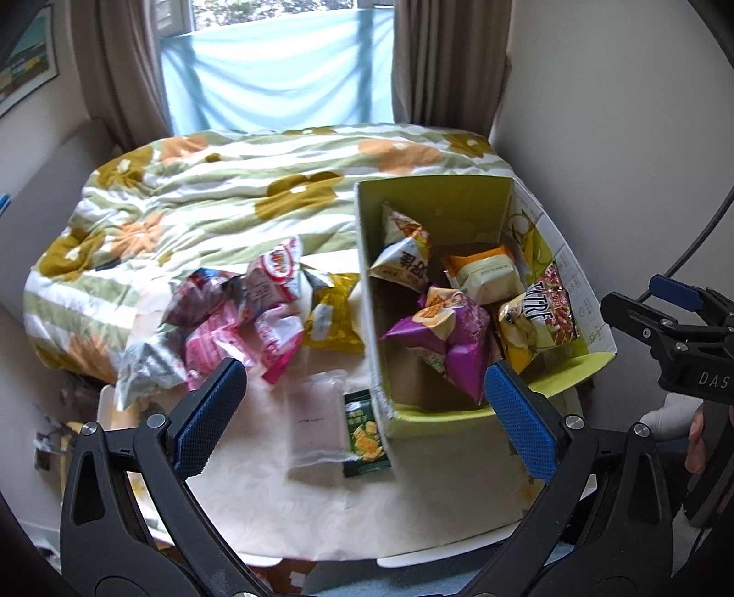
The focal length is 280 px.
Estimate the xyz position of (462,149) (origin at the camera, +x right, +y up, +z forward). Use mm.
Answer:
(401, 552, 1045)

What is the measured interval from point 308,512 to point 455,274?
14.07 inches

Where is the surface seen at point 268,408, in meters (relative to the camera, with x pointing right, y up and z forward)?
(-0.120, -0.154, 0.306)

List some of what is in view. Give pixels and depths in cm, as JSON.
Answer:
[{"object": "tabletop", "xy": [321, 505], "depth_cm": 23.5}]

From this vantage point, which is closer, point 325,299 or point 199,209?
point 325,299

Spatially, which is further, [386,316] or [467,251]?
[467,251]

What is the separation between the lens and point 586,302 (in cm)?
24.9

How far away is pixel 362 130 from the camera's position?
112.1cm

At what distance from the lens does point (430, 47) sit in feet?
3.037

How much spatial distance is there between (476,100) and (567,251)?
4.236 feet

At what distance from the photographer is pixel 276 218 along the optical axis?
770 millimetres

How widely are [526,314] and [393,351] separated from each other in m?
0.167

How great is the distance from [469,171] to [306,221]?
0.615 m

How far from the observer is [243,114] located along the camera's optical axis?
1.248 metres

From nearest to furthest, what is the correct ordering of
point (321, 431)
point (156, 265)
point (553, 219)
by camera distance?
point (321, 431), point (156, 265), point (553, 219)

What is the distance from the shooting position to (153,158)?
2.950 feet

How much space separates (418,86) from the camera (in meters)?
1.095

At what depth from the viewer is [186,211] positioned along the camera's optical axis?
2.692ft
